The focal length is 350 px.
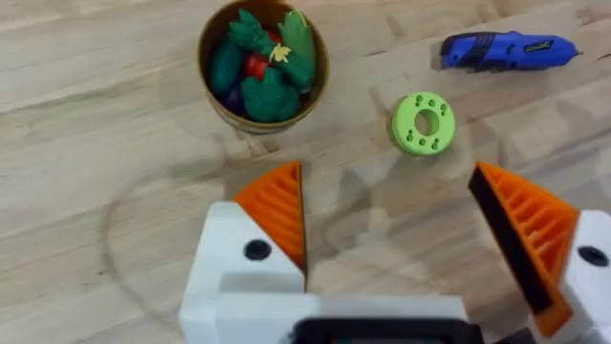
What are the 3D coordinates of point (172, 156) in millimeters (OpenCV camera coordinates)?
(-161, -24, 430)

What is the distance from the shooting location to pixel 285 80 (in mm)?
399

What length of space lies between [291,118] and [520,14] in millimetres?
448

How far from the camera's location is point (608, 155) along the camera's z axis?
0.566 m

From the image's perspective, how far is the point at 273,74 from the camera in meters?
0.392

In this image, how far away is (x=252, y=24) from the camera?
0.380 meters

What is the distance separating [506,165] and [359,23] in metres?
0.306

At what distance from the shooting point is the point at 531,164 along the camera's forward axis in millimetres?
535

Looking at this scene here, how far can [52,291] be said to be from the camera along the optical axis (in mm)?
386

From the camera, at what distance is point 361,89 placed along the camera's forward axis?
493 millimetres

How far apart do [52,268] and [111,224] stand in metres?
0.075

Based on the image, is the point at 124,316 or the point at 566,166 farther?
the point at 566,166

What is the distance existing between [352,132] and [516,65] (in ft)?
0.900

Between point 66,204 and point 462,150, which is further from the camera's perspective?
point 462,150

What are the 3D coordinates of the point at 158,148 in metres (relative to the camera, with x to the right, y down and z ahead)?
(-0.177, -0.033, 0.428)

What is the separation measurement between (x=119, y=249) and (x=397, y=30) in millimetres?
479

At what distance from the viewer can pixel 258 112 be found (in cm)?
39.4

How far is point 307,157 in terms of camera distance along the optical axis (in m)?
0.465

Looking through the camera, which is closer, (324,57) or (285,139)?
(324,57)

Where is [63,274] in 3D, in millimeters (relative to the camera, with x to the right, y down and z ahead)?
(-269, 111, 390)

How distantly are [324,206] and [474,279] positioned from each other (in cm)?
24.1
